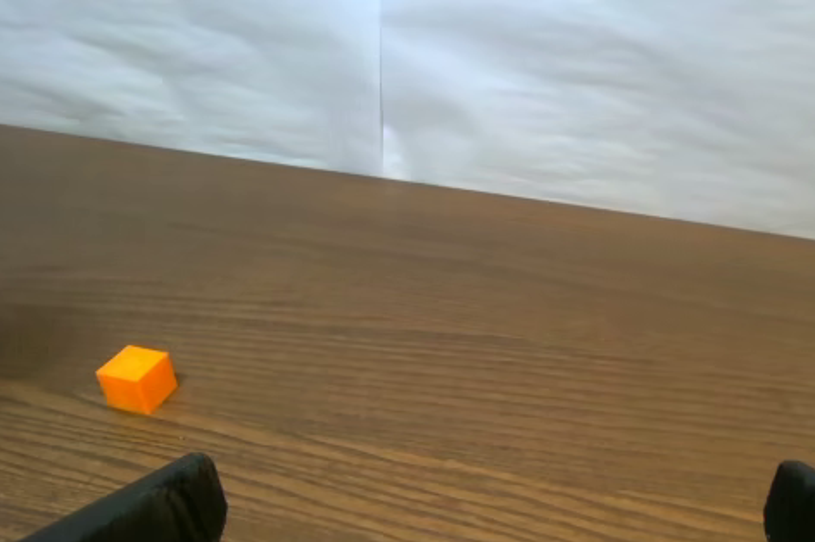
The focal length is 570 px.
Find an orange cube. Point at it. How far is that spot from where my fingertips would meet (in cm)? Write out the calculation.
Where the fingertips would meet: pixel (493, 490), depth ≈ 9.9 cm
Orange cube: pixel (138, 382), depth ≈ 31.6 cm
Forward = object depth − fingertip depth = 31.6 − 9.9 = 21.7 cm
Right of the fingertips ≈ -19.8 cm
Down from the fingertips ≈ 0.6 cm
Total distance = √(forward² + right² + down²) = √(21.7² + (-19.8)² + 0.6²) = 29.4 cm
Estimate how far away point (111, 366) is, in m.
0.322
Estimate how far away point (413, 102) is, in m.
0.599
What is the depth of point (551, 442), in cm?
33.2
